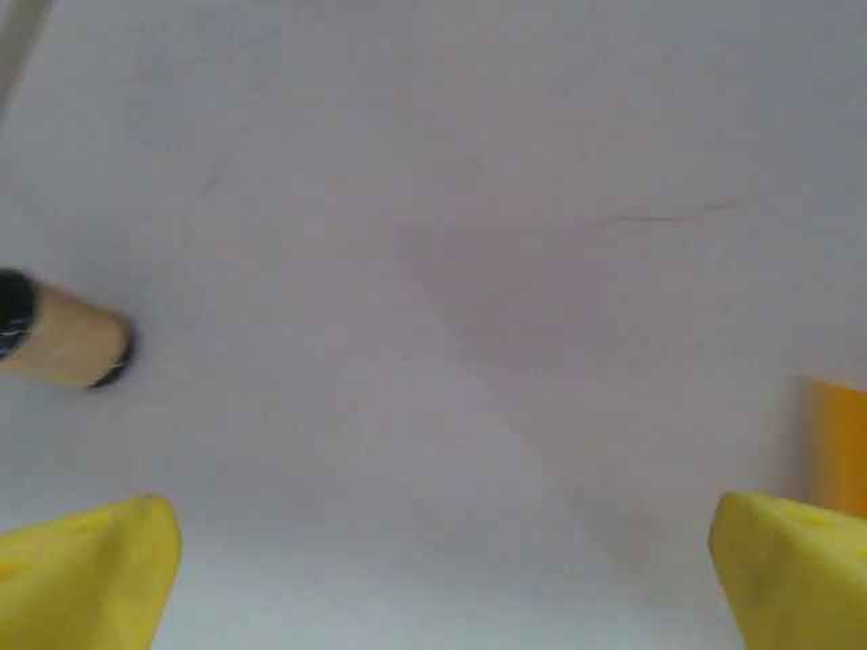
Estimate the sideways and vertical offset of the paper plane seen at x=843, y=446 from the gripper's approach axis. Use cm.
14.9 cm to the right and 5.3 cm down

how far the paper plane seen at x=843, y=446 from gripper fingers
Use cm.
roughly 18.1 cm

